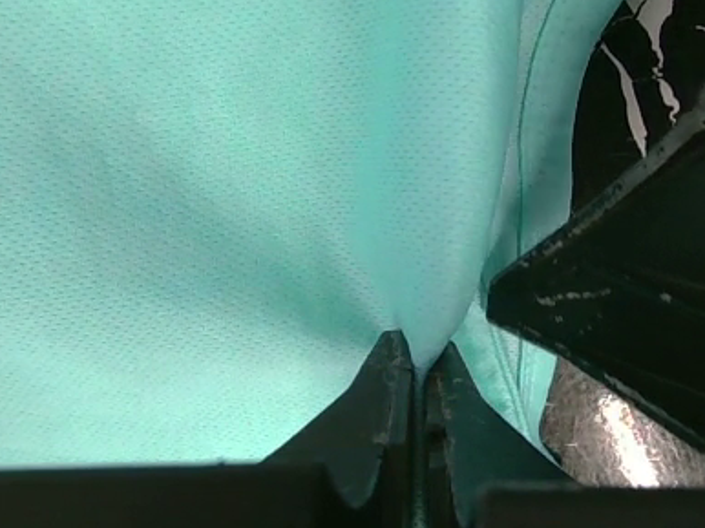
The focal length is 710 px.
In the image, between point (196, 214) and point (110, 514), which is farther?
point (196, 214)

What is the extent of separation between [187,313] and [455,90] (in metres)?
0.088

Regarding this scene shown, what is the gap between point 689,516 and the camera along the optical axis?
3.1 cm

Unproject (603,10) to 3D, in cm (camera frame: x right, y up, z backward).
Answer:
(6.0, 6.1, -16.4)

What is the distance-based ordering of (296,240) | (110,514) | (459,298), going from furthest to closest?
(296,240)
(459,298)
(110,514)

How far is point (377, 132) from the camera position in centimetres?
15.6

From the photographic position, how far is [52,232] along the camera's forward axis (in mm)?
177

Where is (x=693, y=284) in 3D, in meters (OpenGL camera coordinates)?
(0.066, -0.004, -0.131)

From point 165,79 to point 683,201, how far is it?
11.4cm

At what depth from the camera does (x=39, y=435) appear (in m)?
0.195

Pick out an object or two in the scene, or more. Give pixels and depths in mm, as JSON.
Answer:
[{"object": "mint cloth", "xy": [176, 114], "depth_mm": 166}]

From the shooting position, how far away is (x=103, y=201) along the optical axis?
0.174m

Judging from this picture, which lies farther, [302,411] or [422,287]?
[302,411]

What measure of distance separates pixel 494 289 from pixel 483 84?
0.185 ft

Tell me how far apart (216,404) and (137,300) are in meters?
0.035

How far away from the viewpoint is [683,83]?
6.83 inches

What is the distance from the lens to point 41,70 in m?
0.162

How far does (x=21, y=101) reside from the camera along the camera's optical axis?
164 mm
